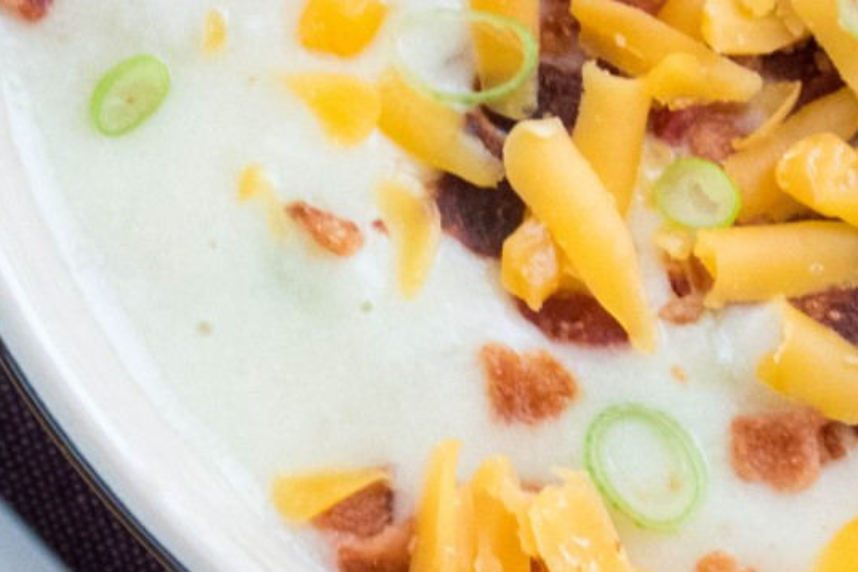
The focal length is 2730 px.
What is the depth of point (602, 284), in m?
0.269
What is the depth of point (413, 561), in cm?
27.0
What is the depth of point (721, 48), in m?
0.274
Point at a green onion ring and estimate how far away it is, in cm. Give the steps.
Location: (468, 50)
Edge pixels: (392, 42), (538, 63)
Apparent span = sqrt((538 - 392)^2 + (63 - 42)^2) = 148 px
Physical span: about 1.5 cm
Distance from the camera = focal length * physical span / apparent span = 2730 * 1.5 / 148 = 27.7 cm
